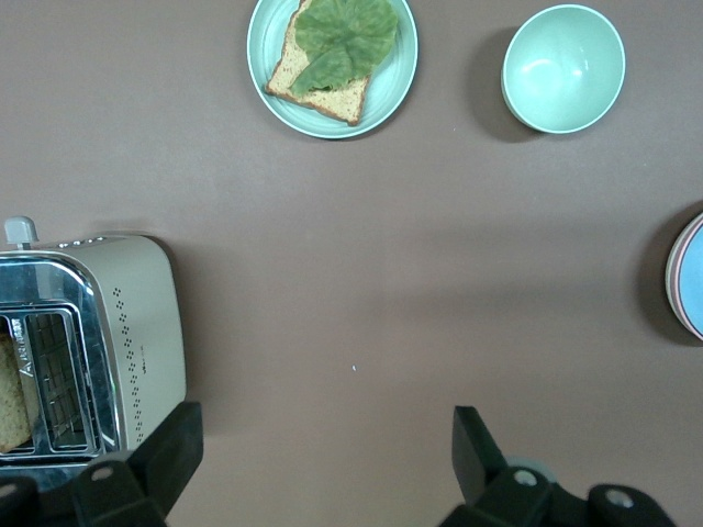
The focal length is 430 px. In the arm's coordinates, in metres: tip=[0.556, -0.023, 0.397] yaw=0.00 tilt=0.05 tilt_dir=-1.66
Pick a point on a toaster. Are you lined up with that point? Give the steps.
Toaster: at (91, 321)
Spot straight below the gripper: (348, 274)
Error right in the image ≈ -0.233 m
Error up in the image ≈ -0.014 m
Image right, in the arm's axes = (cos(yaw), sin(yaw)) = (cos(0.00), sin(0.00)) = (1.000, 0.000)
Image up, in the arm's axes = (-sin(yaw), cos(yaw)) = (0.000, 1.000)
Move = error right × image right + error up × image up = -0.233 × (1.000, 0.000) + (-0.014) × (0.000, 1.000) = (-0.233, -0.014) m
Goal = tip + move = (0.556, -0.023) + (-0.233, -0.014) = (0.323, -0.037) m
Distance to move = √((-0.233)² + (-0.014)²) = 0.233 m
Lined up (within 0.02 m)? 0.233 ≥ 0.02, so no
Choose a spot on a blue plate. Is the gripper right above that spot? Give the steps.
Blue plate: at (391, 81)
Spot straight below the gripper: (348, 274)
Error right in the image ≈ 0.056 m
Error up in the image ≈ 0.235 m
Image right, in the arm's axes = (cos(yaw), sin(yaw)) = (cos(0.00), sin(0.00)) = (1.000, 0.000)
Image up, in the arm's axes = (-sin(yaw), cos(yaw)) = (0.000, 1.000)
Move = error right × image right + error up × image up = 0.056 × (1.000, 0.000) + 0.235 × (0.000, 1.000) = (0.056, 0.235) m
Goal = tip + move = (0.556, -0.023) + (0.056, 0.235) = (0.612, 0.212) m
Distance to move = √(0.056² + 0.235²) = 0.242 m
Lined up (within 0.02 m)? 0.242 ≥ 0.02, so no
